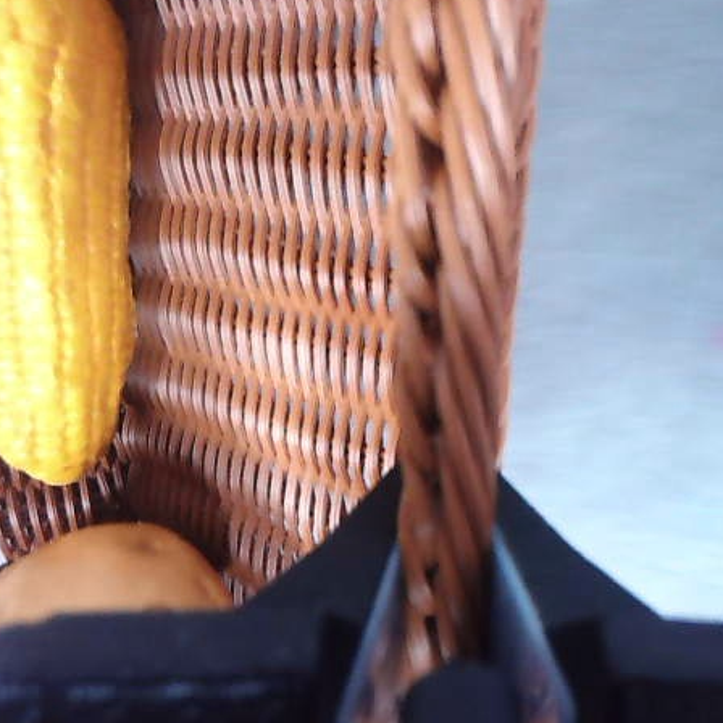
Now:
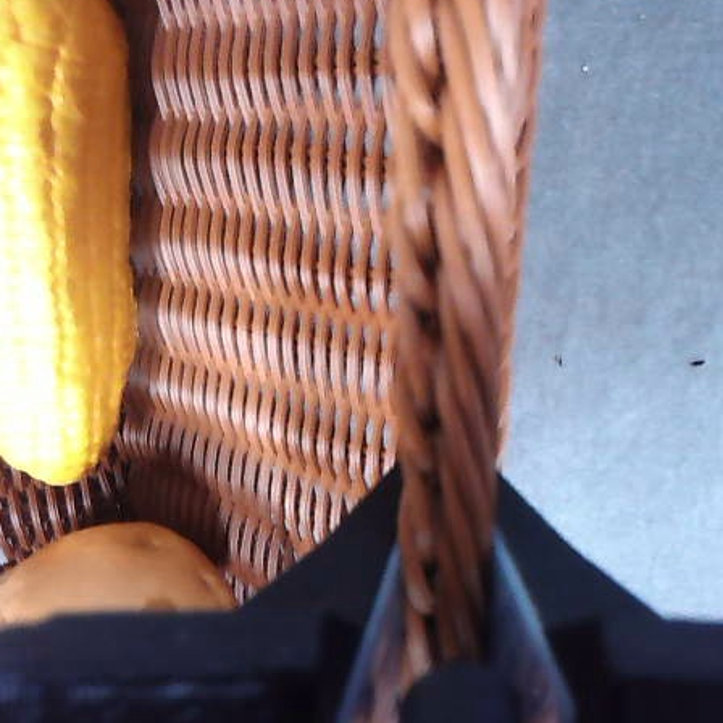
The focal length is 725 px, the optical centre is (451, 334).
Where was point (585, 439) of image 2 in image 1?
out of view
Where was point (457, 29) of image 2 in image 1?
moved
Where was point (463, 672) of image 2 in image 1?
on the gripper
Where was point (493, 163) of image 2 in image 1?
moved
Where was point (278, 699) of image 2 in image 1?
on the gripper
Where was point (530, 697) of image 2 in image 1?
on the gripper
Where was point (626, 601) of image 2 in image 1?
on the gripper
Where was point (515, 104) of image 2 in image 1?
moved
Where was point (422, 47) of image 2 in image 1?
moved
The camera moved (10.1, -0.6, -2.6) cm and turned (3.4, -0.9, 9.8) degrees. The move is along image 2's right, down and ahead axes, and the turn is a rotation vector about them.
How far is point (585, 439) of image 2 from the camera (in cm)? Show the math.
Match in image 1: out of view, so can't triangulate
Depth: about 30.5 cm
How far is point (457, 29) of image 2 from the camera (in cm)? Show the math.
Match in image 1: it moved, so can't triangulate
Depth: about 8.6 cm
